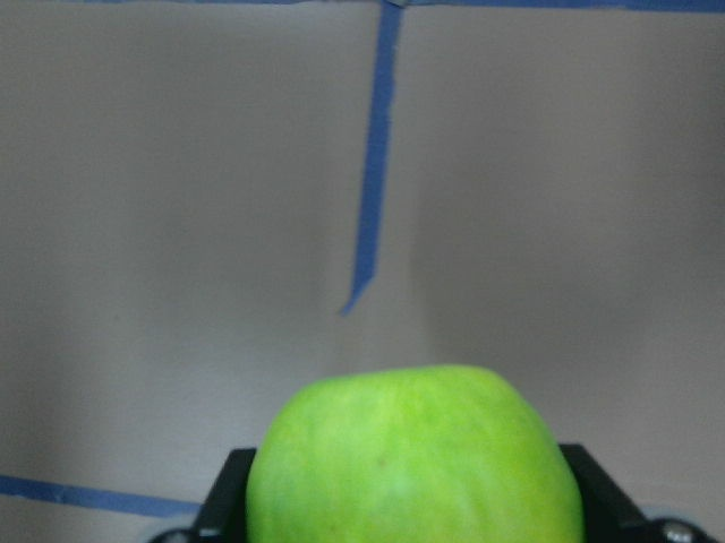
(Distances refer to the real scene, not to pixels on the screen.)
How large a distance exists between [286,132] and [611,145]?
13.6cm

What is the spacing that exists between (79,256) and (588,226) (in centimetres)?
22.7

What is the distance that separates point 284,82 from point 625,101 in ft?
0.466

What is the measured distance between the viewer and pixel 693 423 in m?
0.217

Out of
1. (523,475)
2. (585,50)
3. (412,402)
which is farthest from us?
(585,50)

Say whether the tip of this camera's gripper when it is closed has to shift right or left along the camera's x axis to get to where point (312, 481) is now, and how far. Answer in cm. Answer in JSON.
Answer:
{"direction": "left", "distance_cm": 2.6}

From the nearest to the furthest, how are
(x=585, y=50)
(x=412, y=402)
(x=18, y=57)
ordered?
(x=412, y=402), (x=585, y=50), (x=18, y=57)

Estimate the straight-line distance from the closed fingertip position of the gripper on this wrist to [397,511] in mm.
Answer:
28

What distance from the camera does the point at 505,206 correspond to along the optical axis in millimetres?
221

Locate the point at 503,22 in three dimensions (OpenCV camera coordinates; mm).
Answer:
(57, -103, 217)

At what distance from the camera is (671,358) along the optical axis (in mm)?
217

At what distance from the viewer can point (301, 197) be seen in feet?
0.759

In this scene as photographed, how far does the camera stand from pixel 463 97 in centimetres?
22.0

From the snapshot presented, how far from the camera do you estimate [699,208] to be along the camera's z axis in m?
0.212

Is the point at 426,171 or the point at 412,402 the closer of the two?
the point at 412,402

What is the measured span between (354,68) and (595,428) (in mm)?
184

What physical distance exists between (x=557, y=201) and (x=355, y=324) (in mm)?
100

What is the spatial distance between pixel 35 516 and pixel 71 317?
102 millimetres

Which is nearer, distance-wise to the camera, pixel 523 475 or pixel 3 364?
pixel 523 475

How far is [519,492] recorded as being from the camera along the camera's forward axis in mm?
134

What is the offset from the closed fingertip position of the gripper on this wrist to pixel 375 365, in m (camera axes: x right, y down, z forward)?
(-0.007, -0.016, 0.072)

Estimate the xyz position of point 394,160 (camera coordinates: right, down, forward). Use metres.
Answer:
(0.013, -0.048, 0.225)

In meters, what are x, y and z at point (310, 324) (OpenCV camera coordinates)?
(-0.024, 0.023, 0.234)

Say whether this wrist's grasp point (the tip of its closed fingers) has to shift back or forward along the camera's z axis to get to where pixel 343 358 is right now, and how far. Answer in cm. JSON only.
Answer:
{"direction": "forward", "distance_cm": 7.3}

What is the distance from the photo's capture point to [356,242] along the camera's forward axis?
0.753 feet

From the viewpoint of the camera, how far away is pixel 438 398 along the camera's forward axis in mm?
160
